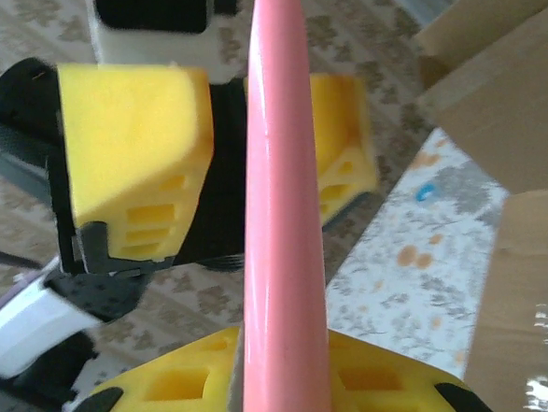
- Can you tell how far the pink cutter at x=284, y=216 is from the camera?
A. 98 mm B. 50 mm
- B
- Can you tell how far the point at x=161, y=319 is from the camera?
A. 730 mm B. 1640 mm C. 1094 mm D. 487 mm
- A
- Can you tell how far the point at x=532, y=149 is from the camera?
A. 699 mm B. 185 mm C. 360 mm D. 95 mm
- C
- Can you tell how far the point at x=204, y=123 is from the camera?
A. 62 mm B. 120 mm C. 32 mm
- A
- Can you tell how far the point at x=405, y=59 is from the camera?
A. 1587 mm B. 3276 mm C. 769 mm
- C
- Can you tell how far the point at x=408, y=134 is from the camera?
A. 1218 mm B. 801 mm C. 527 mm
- B
